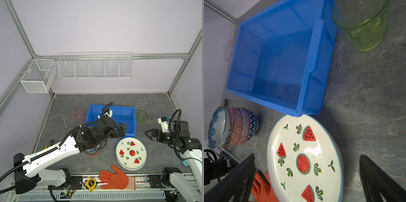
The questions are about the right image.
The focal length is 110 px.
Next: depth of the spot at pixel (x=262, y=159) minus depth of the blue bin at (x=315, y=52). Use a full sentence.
Relative to the blue bin at (x=315, y=52), the spot at pixel (x=262, y=159) is further back by 20.5 centimetres.

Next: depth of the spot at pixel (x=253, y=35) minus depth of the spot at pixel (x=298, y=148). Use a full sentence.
Relative to the spot at pixel (x=298, y=148), the spot at pixel (x=253, y=35) is further back by 17.2 centimetres.

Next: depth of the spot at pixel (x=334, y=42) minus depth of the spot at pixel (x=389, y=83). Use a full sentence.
Relative to the spot at pixel (x=389, y=83), the spot at pixel (x=334, y=42) is further back by 5.6 centimetres.

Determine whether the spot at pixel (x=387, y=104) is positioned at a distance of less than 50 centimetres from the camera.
yes

